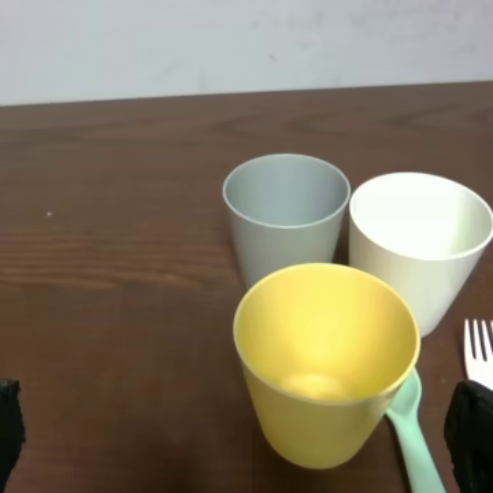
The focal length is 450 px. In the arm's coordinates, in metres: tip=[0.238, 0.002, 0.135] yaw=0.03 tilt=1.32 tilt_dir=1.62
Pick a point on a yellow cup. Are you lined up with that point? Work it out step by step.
Yellow cup: pixel (326, 359)
Spot straight below the gripper: below the picture
Error right in the picture ≈ 0.049 m
Error up in the picture ≈ 0.099 m
Picture right, in the arm's axes = (cos(yaw), sin(yaw)) = (cos(0.03), sin(0.03)) = (1.000, 0.030)
Picture up, in the arm's axes = (-sin(yaw), cos(yaw)) = (-0.030, 1.000)
Move = error right * picture right + error up * picture up = 0.049 * (1.000, 0.030) + 0.099 * (-0.030, 1.000) = (0.046, 0.100) m
New position = tip + move = (0.238, 0.002) + (0.046, 0.100) = (0.284, 0.102) m
Distance to move = sqrt(0.046^2 + 0.100^2) = 0.110 m
Lined up (within 0.02 m)? 0.110 >= 0.02, so no
